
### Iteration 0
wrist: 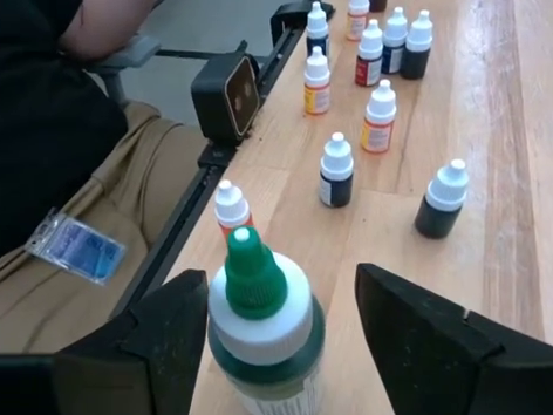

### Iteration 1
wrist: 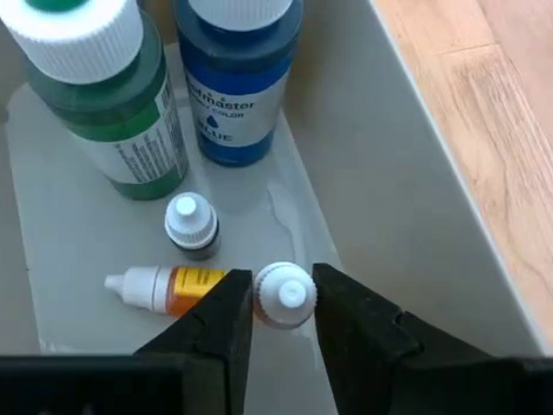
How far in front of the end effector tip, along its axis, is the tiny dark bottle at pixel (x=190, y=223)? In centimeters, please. 1.4
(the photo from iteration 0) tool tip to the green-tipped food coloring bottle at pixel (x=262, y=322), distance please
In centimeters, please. 2.0

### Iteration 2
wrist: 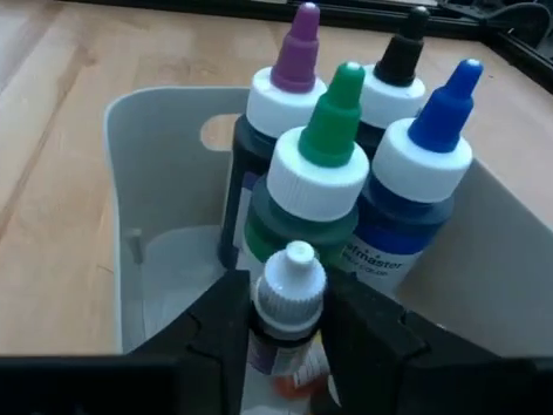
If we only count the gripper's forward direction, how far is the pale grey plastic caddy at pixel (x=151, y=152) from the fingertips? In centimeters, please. 6.8
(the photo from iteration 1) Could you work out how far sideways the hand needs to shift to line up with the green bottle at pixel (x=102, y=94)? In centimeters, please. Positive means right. -4.5
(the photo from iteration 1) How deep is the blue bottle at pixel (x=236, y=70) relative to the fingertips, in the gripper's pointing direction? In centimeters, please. 1.1
